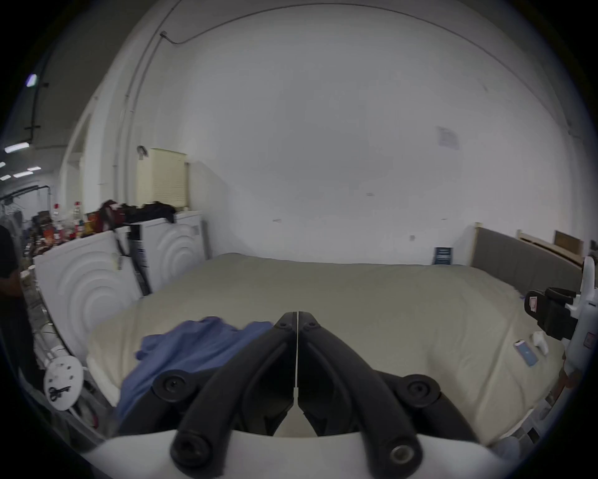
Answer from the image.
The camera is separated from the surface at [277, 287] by 81.6 cm.
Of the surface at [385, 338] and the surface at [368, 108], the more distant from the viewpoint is the surface at [368, 108].
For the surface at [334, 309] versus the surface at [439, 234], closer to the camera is the surface at [334, 309].
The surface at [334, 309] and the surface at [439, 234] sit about 104.7 cm from each other.
